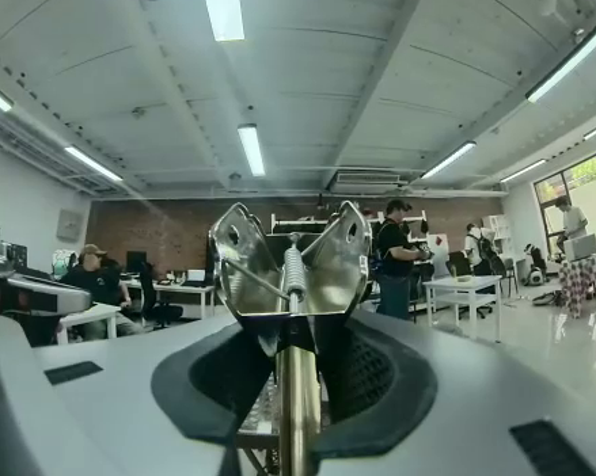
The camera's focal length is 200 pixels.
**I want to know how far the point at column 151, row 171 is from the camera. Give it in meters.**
3.223 m.

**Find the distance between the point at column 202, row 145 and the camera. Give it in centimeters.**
255.2 cm.

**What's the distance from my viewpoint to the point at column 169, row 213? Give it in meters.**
3.991 m.

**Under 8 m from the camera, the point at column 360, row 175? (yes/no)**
Yes.

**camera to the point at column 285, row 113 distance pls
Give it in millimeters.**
2149 mm.

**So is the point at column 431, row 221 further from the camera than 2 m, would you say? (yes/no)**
Yes.

